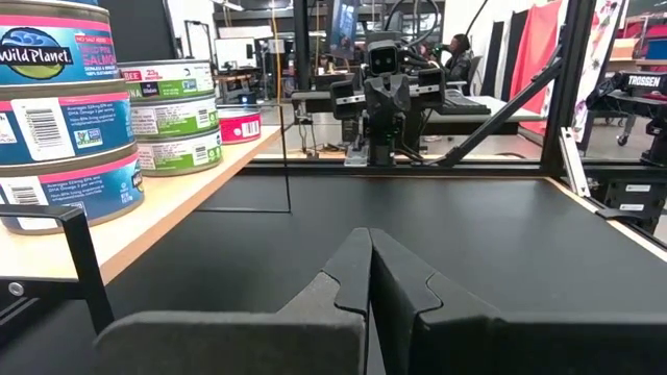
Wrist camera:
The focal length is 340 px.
1. What's the camera's distance to the spot at pixel [463, 272] (centimeters)? No need to be exact. Digits only.
41
2. Relative to the camera, is the spot at pixel [268, 161] nearer than the spot at pixel [272, 192]?
no
3. Distance of the spot at pixel [63, 155] from the lens (centimeters)? No need to be exact. Digits only.
19
4. What is the depth value of the spot at pixel [518, 133] (centimeters)? No need to be exact. Digits only.
112
